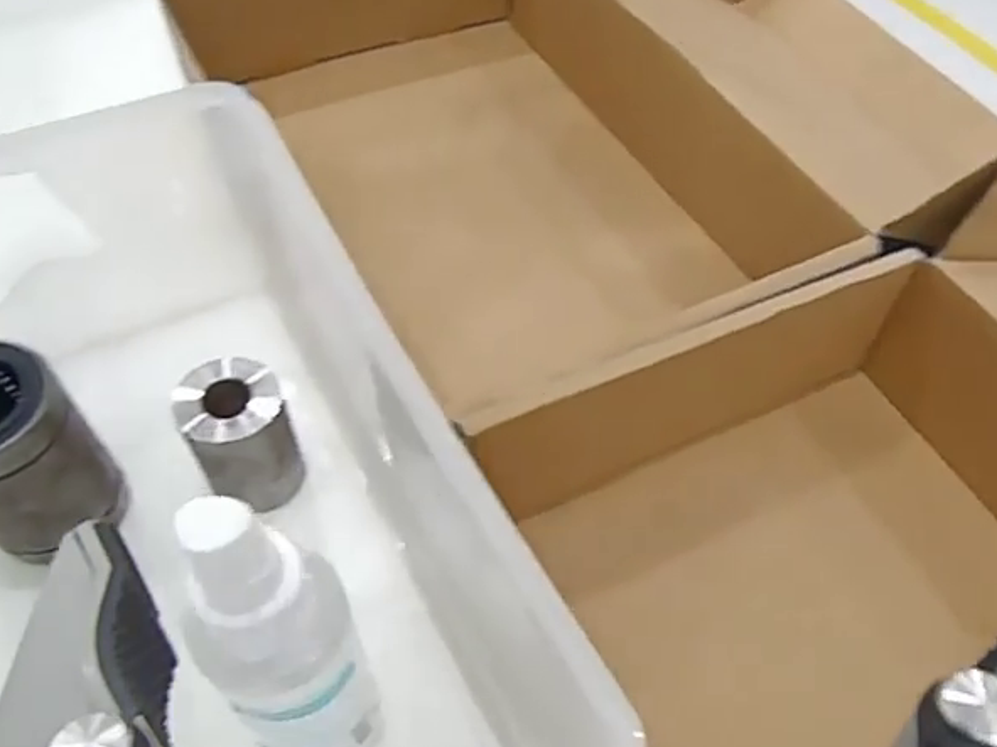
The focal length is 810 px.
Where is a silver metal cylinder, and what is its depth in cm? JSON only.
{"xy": [235, 429], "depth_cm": 28.1}
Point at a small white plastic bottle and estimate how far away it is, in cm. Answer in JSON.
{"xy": [291, 641], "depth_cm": 19.0}
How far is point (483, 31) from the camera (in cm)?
50.8
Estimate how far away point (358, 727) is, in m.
0.25
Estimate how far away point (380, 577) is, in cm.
31.1
